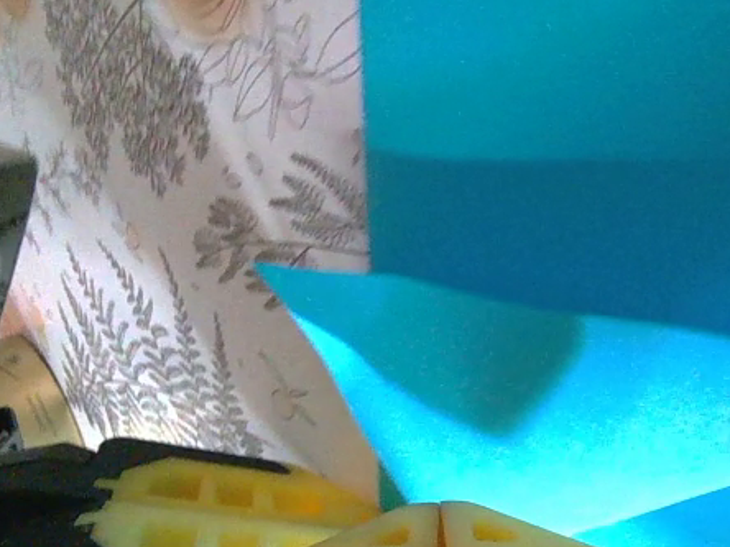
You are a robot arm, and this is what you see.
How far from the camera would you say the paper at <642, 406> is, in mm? Around 83mm.
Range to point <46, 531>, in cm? Looks like 11cm.
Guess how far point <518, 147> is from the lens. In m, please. Its depth is about 0.09m.
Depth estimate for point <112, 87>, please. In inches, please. 7in or so.
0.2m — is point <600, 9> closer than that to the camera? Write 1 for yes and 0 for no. 1
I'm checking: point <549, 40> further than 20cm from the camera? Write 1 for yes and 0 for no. 0
